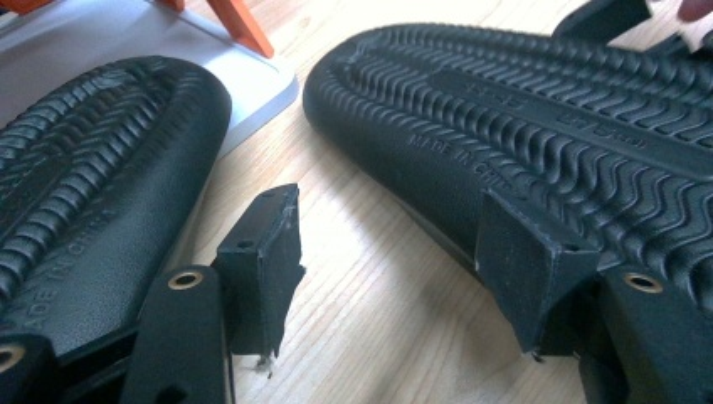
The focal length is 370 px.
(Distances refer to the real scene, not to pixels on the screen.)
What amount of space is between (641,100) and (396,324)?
12.3 cm

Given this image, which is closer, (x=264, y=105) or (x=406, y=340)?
(x=406, y=340)

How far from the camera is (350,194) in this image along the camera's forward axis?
186mm

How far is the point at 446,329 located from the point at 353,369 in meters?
0.04

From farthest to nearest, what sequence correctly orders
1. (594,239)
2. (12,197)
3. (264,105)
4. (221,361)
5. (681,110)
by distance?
(264,105)
(12,197)
(681,110)
(594,239)
(221,361)

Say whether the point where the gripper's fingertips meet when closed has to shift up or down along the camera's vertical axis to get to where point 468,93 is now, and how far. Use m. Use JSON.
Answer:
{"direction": "up", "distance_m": 0.055}

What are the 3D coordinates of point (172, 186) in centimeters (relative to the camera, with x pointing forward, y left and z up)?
(14.8, 7.5, 0.7)

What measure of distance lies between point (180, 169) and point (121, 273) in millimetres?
50

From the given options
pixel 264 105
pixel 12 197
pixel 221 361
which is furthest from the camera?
pixel 264 105

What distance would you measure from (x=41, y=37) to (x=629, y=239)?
39.4cm

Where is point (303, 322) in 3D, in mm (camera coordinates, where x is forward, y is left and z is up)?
(153, 22, -50)

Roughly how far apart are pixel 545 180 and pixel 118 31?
0.32 meters

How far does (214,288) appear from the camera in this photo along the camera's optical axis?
0.215ft

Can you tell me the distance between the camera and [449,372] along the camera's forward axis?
0.449 feet

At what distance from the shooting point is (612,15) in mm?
180

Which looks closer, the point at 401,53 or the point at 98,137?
the point at 98,137

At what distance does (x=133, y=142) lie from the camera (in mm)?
157

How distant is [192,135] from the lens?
165 mm

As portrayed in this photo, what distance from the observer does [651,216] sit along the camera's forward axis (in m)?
0.09

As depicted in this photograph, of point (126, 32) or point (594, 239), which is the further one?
point (126, 32)

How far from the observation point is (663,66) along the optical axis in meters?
0.13

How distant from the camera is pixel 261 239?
0.08 m

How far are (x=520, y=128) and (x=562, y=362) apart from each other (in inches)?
3.42

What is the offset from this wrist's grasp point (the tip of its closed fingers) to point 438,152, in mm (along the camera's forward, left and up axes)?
(28, -22, 27)

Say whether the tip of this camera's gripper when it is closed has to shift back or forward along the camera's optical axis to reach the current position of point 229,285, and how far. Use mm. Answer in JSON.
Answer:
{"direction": "back", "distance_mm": 40}

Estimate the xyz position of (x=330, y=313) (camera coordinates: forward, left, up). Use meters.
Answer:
(0.153, 0.011, -0.047)

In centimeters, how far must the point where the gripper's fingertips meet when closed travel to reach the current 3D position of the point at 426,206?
2.9
